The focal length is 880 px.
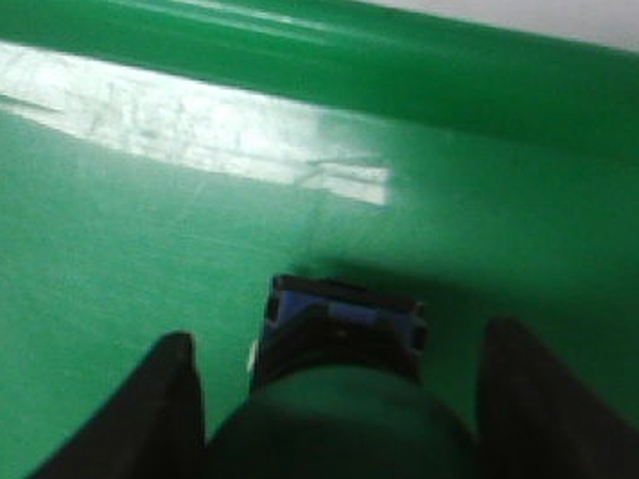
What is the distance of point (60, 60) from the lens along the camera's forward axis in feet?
0.646

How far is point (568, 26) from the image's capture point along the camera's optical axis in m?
0.183

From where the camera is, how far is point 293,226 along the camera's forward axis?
0.649 ft

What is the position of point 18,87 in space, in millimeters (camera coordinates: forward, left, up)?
(199, 68, 35)

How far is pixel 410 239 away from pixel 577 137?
42 millimetres

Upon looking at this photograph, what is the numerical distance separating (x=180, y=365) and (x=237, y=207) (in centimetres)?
9.7

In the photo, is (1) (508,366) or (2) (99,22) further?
(2) (99,22)

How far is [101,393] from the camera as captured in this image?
0.682ft

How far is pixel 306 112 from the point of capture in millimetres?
193

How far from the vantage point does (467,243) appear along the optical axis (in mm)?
194

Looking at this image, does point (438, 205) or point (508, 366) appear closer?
point (508, 366)

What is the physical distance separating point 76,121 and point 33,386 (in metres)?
0.062

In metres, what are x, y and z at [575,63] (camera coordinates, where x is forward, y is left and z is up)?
(0.159, -0.047, 0.032)

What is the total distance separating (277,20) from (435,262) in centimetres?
6.5

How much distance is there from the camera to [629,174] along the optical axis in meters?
0.187

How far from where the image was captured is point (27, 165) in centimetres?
20.2

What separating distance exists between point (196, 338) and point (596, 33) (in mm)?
110

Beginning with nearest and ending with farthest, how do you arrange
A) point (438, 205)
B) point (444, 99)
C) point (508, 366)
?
point (508, 366) < point (444, 99) < point (438, 205)

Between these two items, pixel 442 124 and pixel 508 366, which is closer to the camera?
pixel 508 366

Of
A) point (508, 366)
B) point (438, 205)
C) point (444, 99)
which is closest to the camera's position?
point (508, 366)

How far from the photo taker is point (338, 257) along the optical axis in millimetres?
198

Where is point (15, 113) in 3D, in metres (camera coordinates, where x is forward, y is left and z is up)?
(0.200, 0.069, 0.029)

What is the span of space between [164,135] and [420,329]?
74mm
